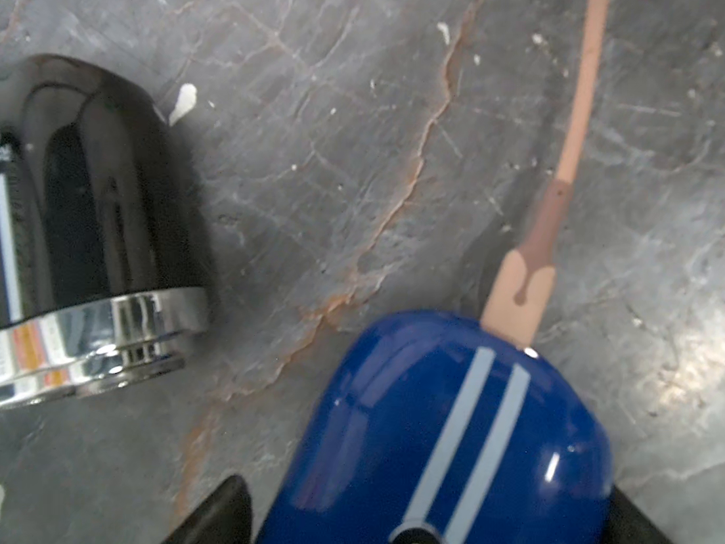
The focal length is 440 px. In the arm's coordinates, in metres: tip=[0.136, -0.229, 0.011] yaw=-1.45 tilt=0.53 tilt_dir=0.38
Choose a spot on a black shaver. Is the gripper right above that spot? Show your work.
Black shaver: at (64, 224)
Spot straight below the gripper: (416, 490)
Gap right in the image ≈ -0.067 m
Gap up in the image ≈ 0.053 m
Image right, in the arm's axes = (cos(yaw), sin(yaw)) = (cos(-1.45), sin(-1.45)) = (0.121, -0.993)
Image up, in the arm's axes = (-sin(yaw), cos(yaw)) = (0.993, 0.121)
Move = gap right × image right + gap up × image up = -0.067 × (0.121, -0.993) + 0.053 × (0.993, 0.121) = (0.045, 0.073) m
Goal = tip + move = (0.136, -0.229) + (0.045, 0.073) = (0.181, -0.156) m
Length of the move = √(0.045² + 0.073²) = 0.086 m
Lined up (within 0.02 m)? 0.086 ≥ 0.02, so no
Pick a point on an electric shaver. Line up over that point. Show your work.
Electric shaver: at (439, 429)
Spot straight below the gripper: (416, 490)
Gap right in the image ≈ 0.007 m
Gap up in the image ≈ 0.019 m
Image right, in the arm's axes = (cos(yaw), sin(yaw)) = (cos(-1.45), sin(-1.45)) = (0.121, -0.993)
Image up, in the arm's axes = (-sin(yaw), cos(yaw)) = (0.993, 0.121)
Move = gap right × image right + gap up × image up = 0.007 × (0.121, -0.993) + 0.019 × (0.993, 0.121) = (0.020, -0.005) m
Goal = tip + move = (0.136, -0.229) + (0.020, -0.005) = (0.156, -0.234) m
Length of the move = √(0.020² + (-0.005)²) = 0.021 m
Lined up to begin with (within 0.02 m)? 0.021 ≥ 0.02, so no
